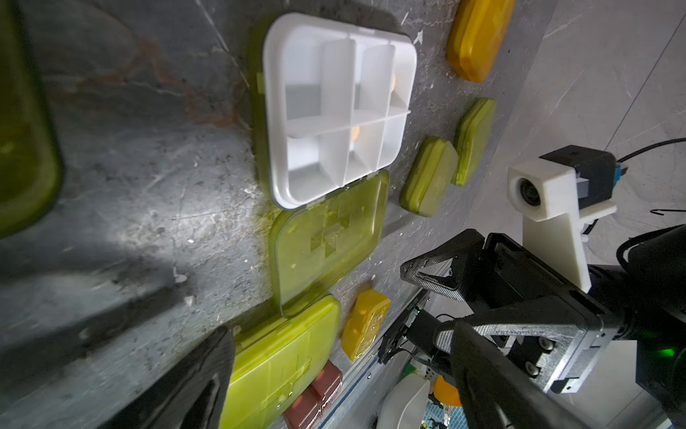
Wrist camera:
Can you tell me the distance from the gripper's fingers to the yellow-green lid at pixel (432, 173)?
approximately 16 cm
